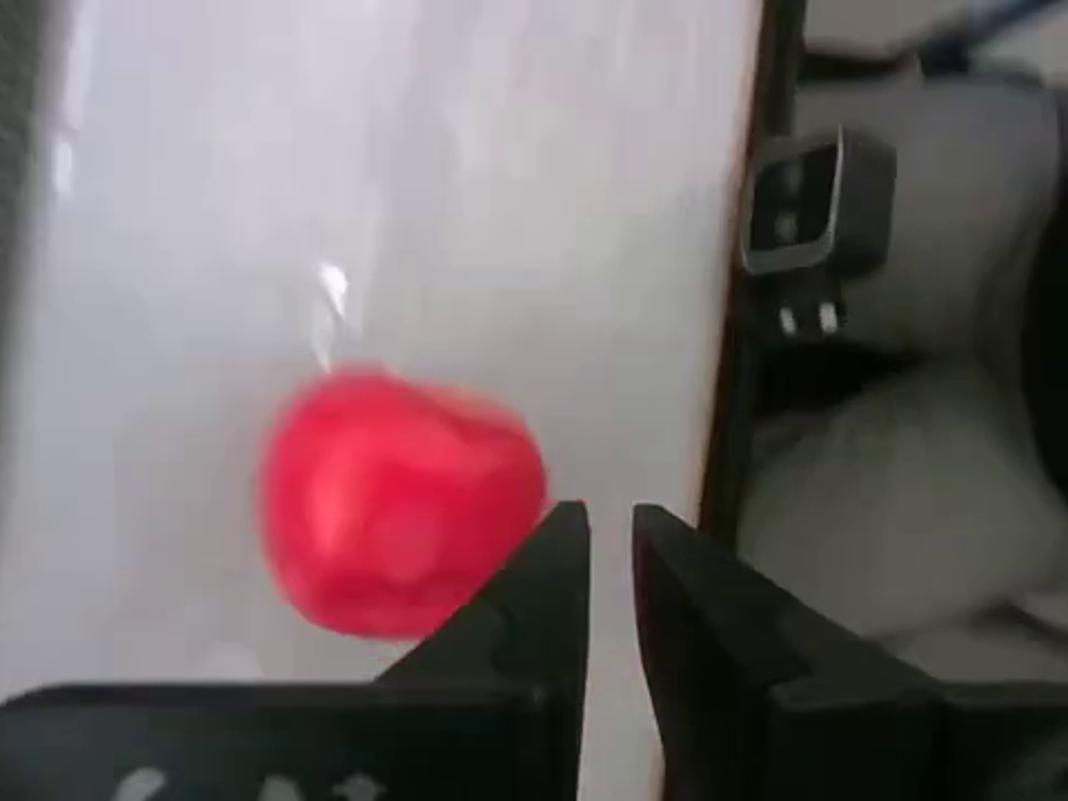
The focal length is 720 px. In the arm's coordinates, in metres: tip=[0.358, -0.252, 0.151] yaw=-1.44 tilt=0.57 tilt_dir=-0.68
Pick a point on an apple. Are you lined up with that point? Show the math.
Apple: at (403, 470)
Spot straight below the gripper: (466, 495)
Offset right in the picture ≈ -0.015 m
Offset up in the picture ≈ 0.006 m
Picture right, in the arm's axes = (cos(yaw), sin(yaw)) = (cos(-1.44), sin(-1.44)) = (0.130, -0.991)
Picture up, in the arm's axes = (-sin(yaw), cos(yaw)) = (0.991, 0.130)
Move = offset right × picture right + offset up × picture up = -0.015 × (0.130, -0.991) + 0.006 × (0.991, 0.130) = (0.004, 0.016) m
Target = tip + move = (0.358, -0.252) + (0.004, 0.016) = (0.362, -0.236) m
Distance to move = √(0.004² + 0.016²) = 0.016 m
Lined up (within 0.02 m)? 0.016 < 0.02, so yes
